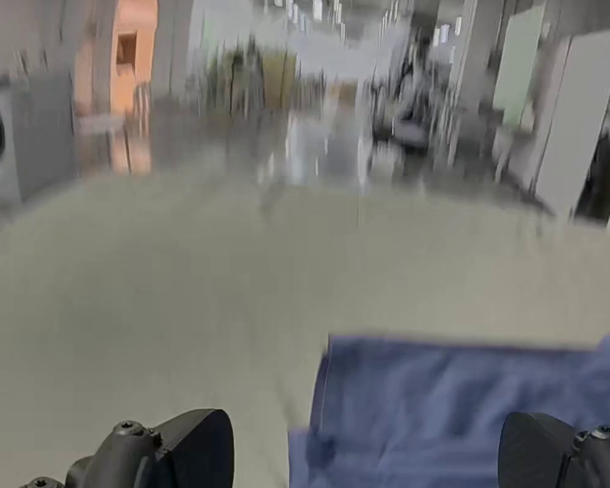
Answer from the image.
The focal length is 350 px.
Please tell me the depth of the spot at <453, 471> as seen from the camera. It's roughly 26.9 centimetres from the lens.
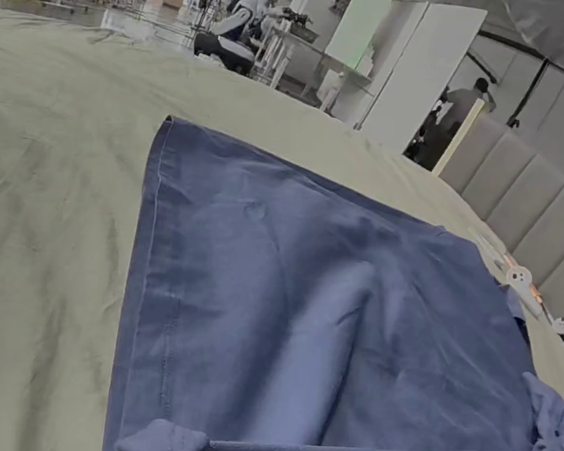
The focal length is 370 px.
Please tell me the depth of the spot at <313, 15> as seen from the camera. It's roughly 547.4 centimetres from the lens.
